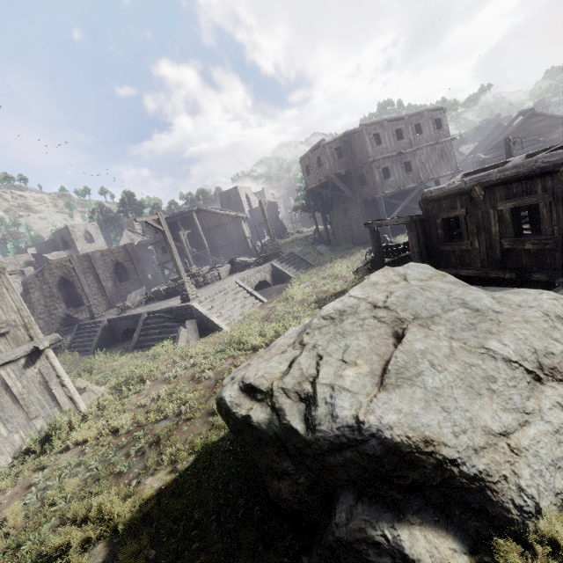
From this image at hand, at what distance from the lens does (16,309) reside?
27.3 ft

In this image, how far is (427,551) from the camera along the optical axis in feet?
9.59

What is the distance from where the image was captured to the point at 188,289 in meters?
14.8

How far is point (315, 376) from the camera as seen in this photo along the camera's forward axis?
407cm

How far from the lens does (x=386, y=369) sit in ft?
12.8

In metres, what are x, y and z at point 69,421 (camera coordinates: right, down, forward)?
(-6.26, 4.15, 8.34)

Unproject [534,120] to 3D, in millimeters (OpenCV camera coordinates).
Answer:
(25451, -16244, 28328)

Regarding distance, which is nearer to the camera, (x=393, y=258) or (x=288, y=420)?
(x=288, y=420)

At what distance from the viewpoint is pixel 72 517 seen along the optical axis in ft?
16.5

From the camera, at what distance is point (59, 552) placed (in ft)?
14.7

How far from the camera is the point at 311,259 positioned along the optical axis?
25.5m

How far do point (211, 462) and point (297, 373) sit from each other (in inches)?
116

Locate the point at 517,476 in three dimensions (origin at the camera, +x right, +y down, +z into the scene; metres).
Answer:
(2.68, 2.21, 3.20)

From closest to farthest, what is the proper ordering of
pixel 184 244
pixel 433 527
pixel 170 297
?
pixel 433 527, pixel 170 297, pixel 184 244

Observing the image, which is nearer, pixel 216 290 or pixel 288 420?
pixel 288 420

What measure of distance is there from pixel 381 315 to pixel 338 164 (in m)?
22.0

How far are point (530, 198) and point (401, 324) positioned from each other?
612 centimetres

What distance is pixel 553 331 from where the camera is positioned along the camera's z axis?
15.3 ft

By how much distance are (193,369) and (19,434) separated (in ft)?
16.0

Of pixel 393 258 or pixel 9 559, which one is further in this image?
pixel 393 258

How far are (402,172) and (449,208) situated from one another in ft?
51.5

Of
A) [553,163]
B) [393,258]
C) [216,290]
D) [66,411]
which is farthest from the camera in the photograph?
[216,290]

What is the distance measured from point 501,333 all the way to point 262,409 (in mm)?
4026
